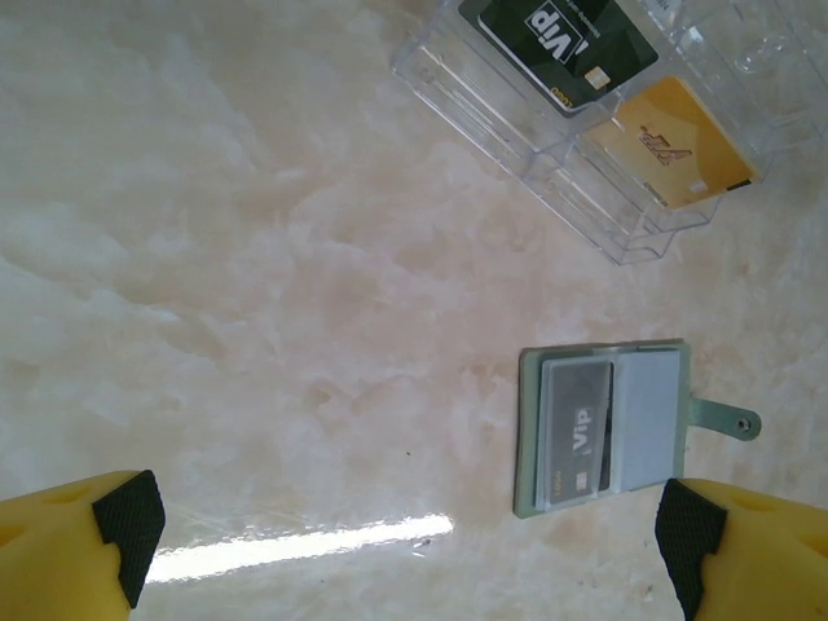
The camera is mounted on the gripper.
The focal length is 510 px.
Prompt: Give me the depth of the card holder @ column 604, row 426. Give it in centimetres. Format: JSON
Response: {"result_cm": 33.5}

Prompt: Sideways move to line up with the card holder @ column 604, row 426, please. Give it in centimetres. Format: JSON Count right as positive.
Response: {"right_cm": 12.9}

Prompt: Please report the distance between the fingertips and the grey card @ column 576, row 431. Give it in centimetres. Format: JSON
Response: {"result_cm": 25.7}

